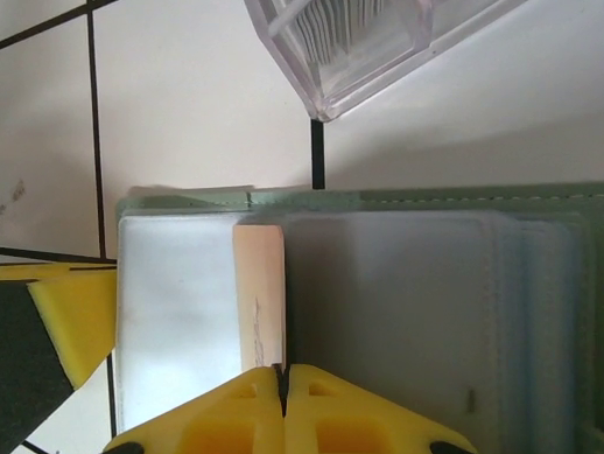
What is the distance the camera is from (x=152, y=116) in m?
0.158

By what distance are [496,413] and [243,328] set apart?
0.217ft

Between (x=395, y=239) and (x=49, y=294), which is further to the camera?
(x=49, y=294)

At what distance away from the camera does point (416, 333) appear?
0.106m

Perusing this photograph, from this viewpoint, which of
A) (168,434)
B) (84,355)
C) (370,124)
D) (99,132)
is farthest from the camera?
(99,132)

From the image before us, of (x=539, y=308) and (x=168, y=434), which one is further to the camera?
(x=539, y=308)

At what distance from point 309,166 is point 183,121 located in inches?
2.00

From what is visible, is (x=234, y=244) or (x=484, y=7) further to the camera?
(x=234, y=244)

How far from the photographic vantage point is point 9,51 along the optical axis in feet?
0.675

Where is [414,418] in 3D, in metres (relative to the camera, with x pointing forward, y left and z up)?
(0.070, -0.017, -0.029)

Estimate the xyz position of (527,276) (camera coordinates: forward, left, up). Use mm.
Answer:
(94, -45, -10)

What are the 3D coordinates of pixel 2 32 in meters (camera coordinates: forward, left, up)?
(0.208, 0.142, 0.093)

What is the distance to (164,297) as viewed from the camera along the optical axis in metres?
0.150

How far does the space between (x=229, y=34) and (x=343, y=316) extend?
9.0cm

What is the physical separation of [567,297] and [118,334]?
0.135m

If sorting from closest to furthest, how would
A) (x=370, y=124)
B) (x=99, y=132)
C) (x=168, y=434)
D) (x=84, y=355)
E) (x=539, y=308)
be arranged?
1. (x=168, y=434)
2. (x=539, y=308)
3. (x=370, y=124)
4. (x=84, y=355)
5. (x=99, y=132)

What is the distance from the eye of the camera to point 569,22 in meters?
0.093

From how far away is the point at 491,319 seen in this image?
97mm

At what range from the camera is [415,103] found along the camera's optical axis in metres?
0.110

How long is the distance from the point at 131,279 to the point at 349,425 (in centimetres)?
10.6

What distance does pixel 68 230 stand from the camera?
192mm

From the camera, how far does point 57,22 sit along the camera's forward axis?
7.24 inches
